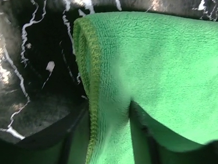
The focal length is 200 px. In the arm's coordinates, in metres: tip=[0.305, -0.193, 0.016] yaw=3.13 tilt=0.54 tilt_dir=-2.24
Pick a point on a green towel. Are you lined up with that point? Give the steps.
Green towel: at (176, 74)
Going straight down, the gripper lands at: (109, 107)
Gap right in the picture ~ 0.051 m
Gap up in the picture ~ 0.024 m
Picture right, in the arm's axes = (cos(yaw), sin(yaw)) = (cos(3.13), sin(3.13)) = (-1.000, 0.012)
Picture up, in the arm's axes = (-sin(yaw), cos(yaw)) = (-0.012, -1.000)
Move = gap right * picture right + gap up * picture up = 0.051 * (-1.000, 0.012) + 0.024 * (-0.012, -1.000) = (-0.051, -0.023) m
Goal = tip + move = (0.305, -0.193) + (-0.051, -0.023) = (0.254, -0.216) m
Distance to move = sqrt((-0.051)**2 + (-0.023)**2) = 0.056 m
Lined up (within 0.02 m)? 0.056 >= 0.02, so no
